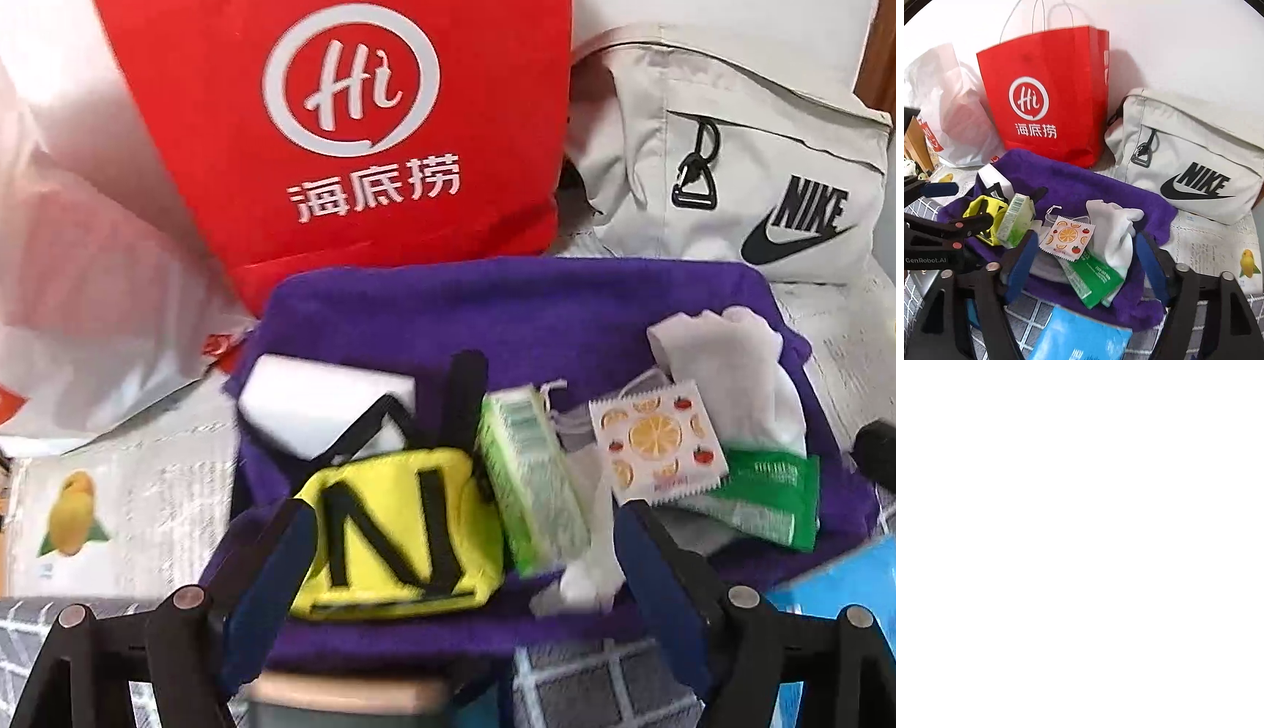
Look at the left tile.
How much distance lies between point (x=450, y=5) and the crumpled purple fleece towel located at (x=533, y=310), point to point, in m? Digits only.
0.190

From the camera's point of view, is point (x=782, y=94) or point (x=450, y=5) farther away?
point (x=782, y=94)

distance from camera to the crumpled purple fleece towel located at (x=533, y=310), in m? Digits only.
0.285

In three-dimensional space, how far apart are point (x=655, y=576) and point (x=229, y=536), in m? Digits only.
0.181

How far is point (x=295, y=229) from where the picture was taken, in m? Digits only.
0.253

